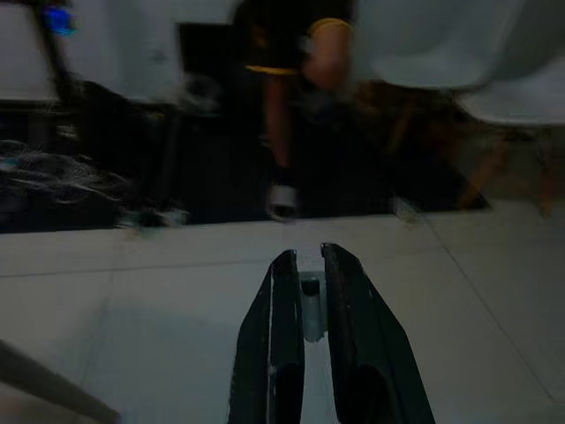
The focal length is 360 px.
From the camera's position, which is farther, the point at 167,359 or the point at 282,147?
the point at 282,147

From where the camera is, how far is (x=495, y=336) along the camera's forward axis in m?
0.979

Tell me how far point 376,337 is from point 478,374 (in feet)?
3.386

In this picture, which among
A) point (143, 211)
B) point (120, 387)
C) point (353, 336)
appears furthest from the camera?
point (143, 211)

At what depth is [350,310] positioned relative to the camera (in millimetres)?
78

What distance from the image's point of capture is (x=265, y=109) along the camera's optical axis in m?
1.226

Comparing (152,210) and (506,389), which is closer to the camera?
(506,389)

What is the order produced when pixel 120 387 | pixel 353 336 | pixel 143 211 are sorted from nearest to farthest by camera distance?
pixel 353 336 < pixel 120 387 < pixel 143 211

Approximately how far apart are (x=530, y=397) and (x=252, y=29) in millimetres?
1225

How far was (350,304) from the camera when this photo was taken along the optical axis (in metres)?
0.079

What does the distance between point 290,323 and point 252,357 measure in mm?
11

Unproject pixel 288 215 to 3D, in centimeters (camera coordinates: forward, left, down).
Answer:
(127.9, -1.9, 3.0)

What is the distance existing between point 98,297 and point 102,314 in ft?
0.189

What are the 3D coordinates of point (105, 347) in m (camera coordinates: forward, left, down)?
(0.909, 0.449, 0.358)

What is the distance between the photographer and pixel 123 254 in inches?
44.29

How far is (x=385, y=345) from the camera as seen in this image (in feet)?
0.230

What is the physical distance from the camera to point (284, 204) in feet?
4.144

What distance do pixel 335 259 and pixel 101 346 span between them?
0.999 meters

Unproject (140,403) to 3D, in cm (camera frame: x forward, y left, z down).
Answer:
(82.7, 32.8, 45.4)

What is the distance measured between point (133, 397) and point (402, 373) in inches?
37.42

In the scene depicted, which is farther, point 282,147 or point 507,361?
point 282,147

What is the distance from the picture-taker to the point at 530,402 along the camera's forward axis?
863mm

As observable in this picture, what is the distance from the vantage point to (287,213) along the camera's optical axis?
128.4cm
